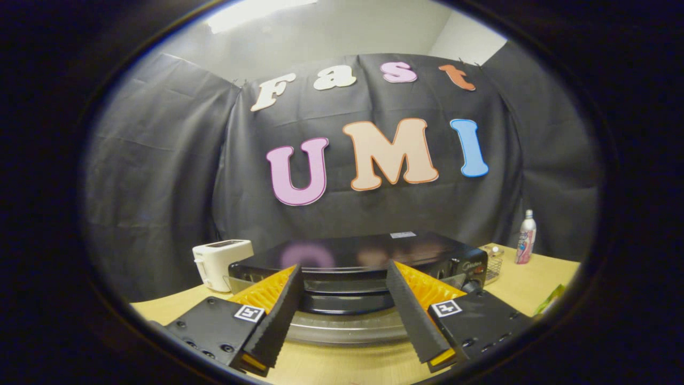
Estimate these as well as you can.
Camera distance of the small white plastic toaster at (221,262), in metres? 0.39
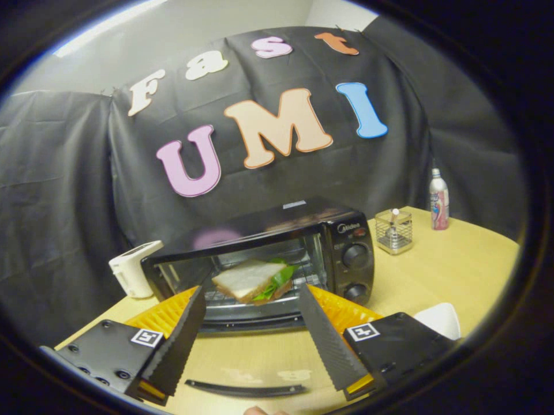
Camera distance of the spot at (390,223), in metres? 0.40
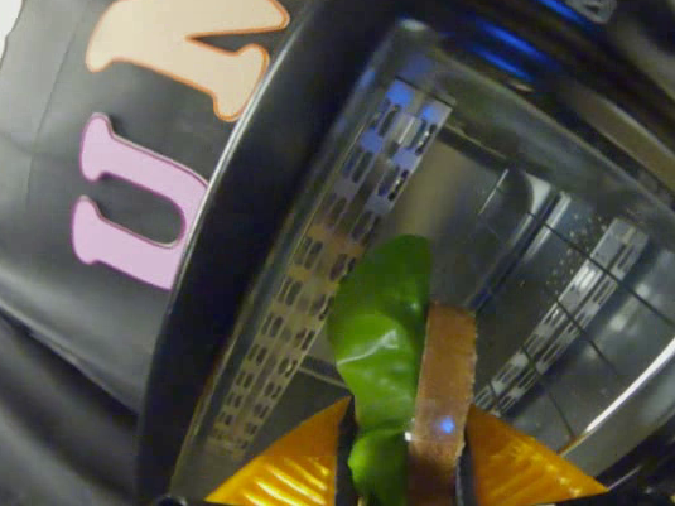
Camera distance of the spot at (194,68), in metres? 0.52
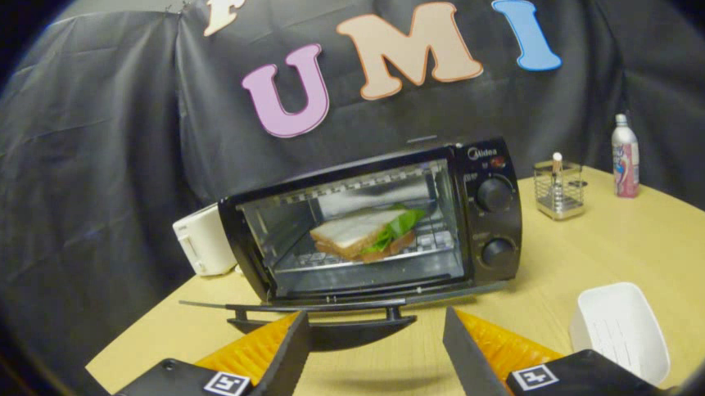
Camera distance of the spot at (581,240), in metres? 0.30
